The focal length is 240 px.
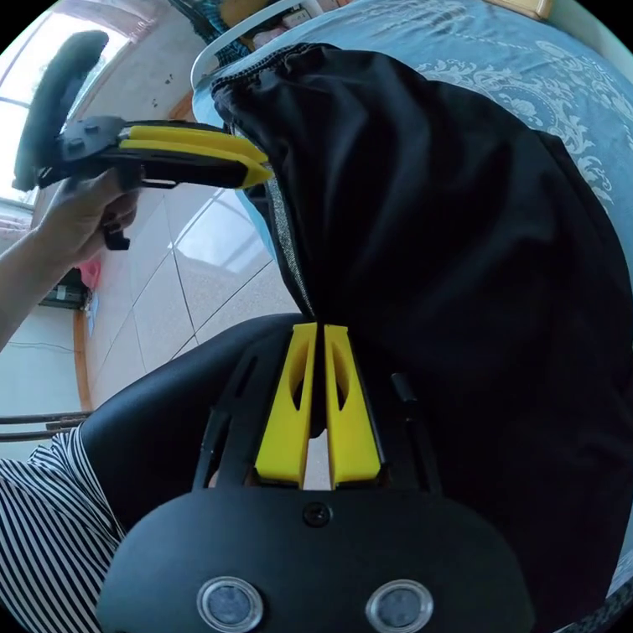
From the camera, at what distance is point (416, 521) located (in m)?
0.038

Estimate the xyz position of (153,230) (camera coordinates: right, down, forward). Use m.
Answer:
(-1.531, -0.827, 1.846)

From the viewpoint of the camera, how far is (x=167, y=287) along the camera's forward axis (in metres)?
1.570

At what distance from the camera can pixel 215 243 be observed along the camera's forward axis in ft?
4.574

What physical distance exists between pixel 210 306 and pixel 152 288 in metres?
0.845

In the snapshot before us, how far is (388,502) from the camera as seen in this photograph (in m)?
0.043

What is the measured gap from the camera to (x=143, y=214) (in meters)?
2.016

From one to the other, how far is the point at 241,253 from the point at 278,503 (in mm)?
1356

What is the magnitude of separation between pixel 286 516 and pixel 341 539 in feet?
0.044

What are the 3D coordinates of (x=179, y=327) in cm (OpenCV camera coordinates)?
(-92.0, 6.0, 142.7)

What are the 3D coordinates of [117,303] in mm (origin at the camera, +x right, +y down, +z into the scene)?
(-2146, -185, 2028)

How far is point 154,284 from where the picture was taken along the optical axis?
167.1cm

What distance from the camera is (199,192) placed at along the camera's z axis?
1.601 m

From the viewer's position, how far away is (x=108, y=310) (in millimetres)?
2159

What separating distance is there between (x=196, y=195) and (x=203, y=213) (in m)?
0.262

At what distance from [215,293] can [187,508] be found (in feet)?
4.587

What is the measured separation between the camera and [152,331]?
159.7 centimetres

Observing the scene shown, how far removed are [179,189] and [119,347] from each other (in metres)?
1.632
